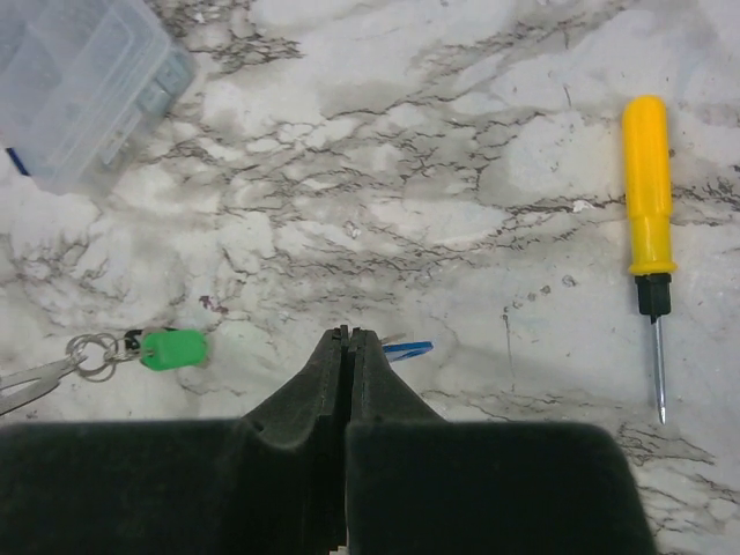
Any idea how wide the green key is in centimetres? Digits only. 2.3
